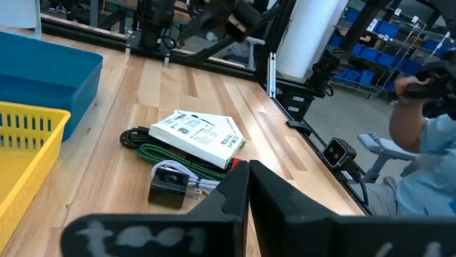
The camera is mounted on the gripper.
Which way should the wrist camera pan, right or left, to bring the small blue basket at pixel (x=50, y=71) to the middle of the image?
left
Which half of the frame is the worse place to drop a tool that must not touch the part of the small blue basket at pixel (x=50, y=71), right or left?
left
